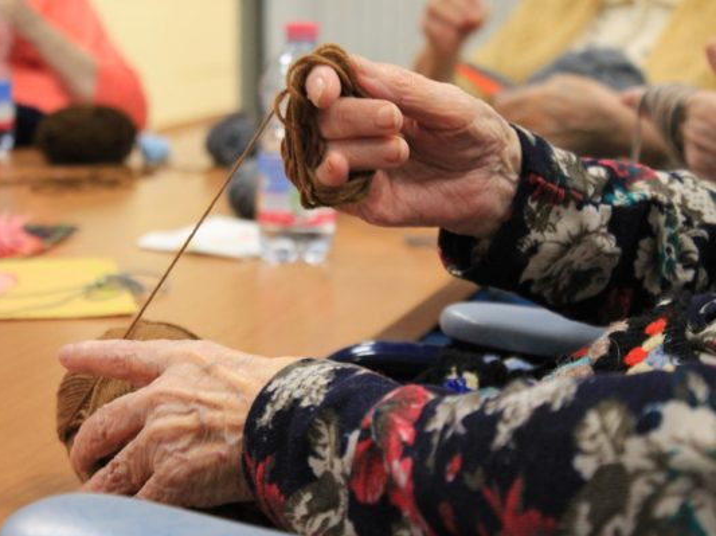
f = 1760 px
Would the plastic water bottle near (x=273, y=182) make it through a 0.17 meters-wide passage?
yes
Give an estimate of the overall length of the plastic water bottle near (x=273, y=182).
Looks like 0.21 meters.
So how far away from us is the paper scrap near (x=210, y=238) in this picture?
Estimated at 1.59 meters.
